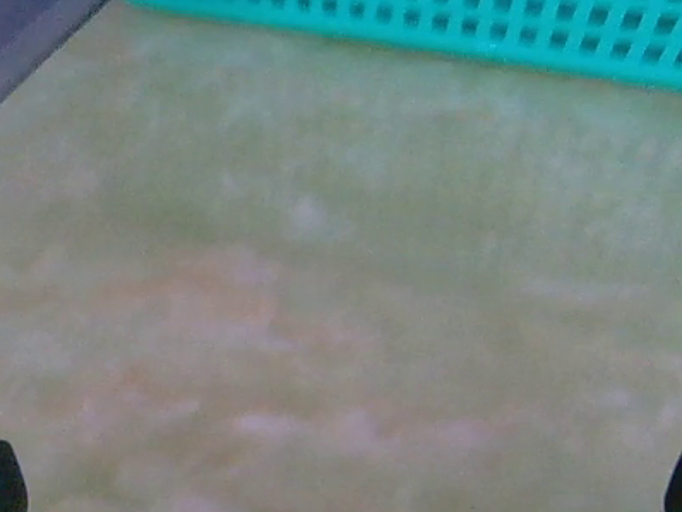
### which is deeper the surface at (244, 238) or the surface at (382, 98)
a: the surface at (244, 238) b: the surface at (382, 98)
b: the surface at (382, 98)

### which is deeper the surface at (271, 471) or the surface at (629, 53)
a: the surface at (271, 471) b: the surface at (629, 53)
b: the surface at (629, 53)

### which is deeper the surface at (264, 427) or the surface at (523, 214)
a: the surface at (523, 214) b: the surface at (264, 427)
a: the surface at (523, 214)

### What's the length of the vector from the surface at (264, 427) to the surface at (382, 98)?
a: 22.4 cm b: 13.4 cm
b: 13.4 cm

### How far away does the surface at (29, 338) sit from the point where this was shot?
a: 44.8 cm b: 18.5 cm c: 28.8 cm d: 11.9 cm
b: 18.5 cm

